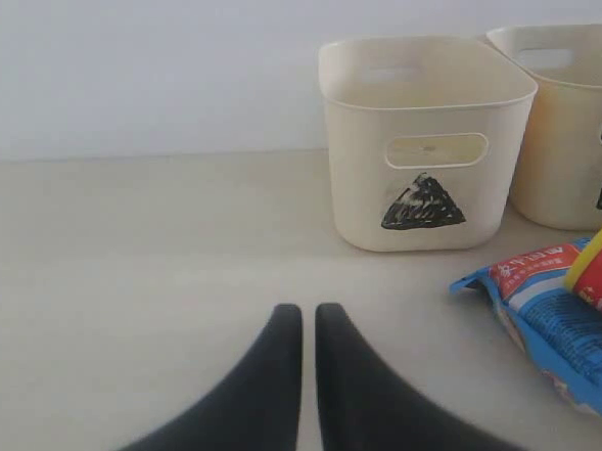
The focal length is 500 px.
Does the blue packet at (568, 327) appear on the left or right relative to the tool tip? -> right
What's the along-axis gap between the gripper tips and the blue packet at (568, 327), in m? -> ~0.165 meters
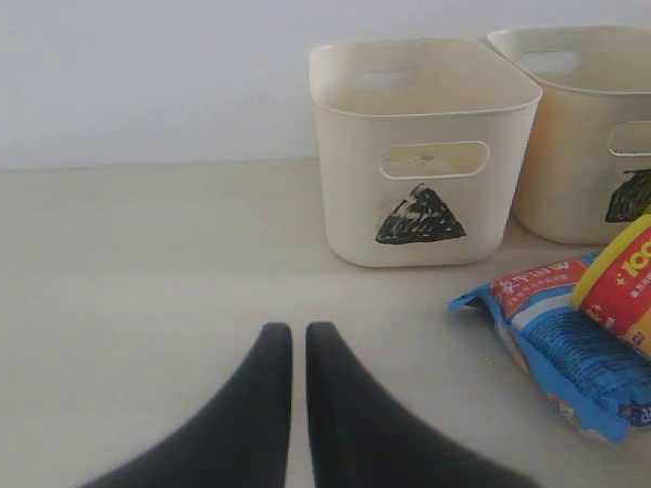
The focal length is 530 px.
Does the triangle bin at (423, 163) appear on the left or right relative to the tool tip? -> right
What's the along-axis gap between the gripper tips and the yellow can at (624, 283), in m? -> ~0.158 meters
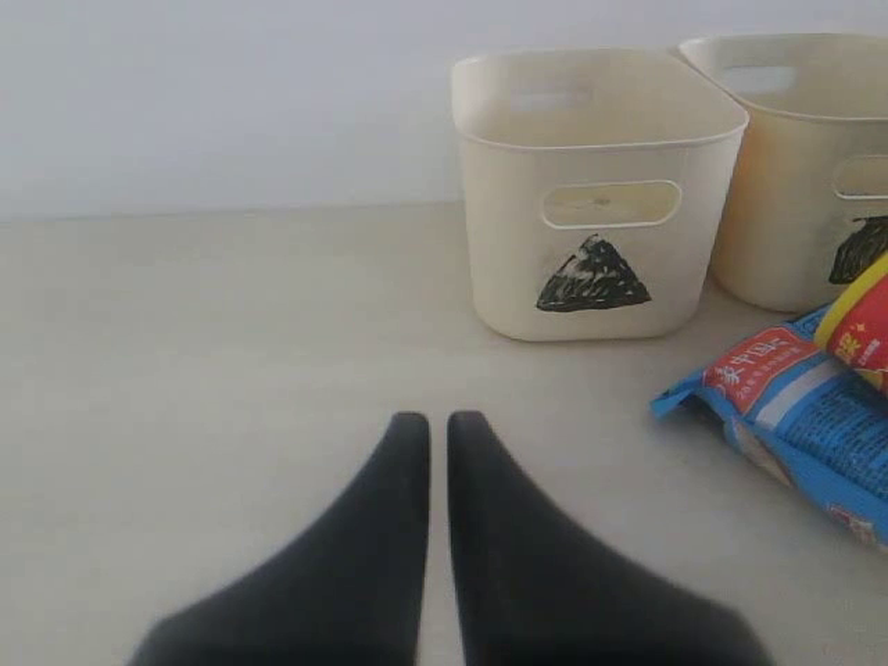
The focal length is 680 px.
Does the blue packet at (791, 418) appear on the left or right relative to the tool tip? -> right
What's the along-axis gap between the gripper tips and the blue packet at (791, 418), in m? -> ~0.175 meters
